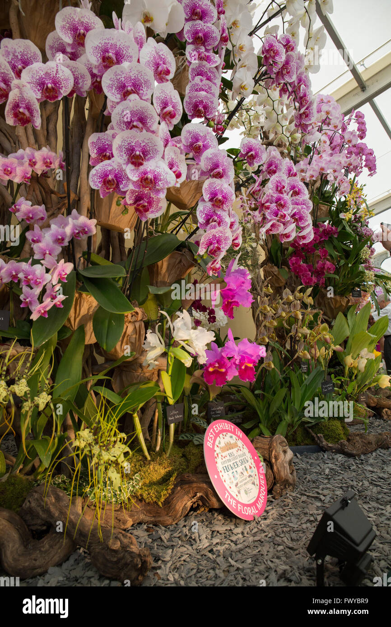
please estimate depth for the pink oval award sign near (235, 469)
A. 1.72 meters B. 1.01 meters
B
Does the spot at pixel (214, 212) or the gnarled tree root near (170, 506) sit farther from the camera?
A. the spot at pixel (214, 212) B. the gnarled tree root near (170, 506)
B
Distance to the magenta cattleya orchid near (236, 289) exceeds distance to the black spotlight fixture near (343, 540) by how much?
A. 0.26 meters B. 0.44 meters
A
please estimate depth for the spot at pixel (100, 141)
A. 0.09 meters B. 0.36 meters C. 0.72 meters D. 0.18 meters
C
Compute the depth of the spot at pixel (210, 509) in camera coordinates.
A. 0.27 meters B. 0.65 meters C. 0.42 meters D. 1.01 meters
D
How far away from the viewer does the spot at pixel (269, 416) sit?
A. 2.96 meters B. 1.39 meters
B
